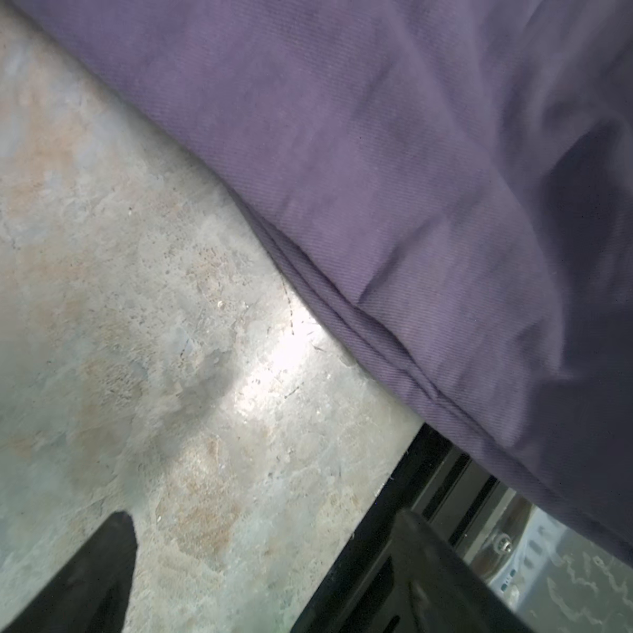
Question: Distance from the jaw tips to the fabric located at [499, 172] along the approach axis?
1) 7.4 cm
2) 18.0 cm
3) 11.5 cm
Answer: 3

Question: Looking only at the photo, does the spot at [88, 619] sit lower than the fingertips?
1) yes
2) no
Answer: 1

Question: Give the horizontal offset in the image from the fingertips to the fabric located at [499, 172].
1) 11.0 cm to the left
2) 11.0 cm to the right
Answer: 2

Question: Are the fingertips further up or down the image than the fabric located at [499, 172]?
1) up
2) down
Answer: 2

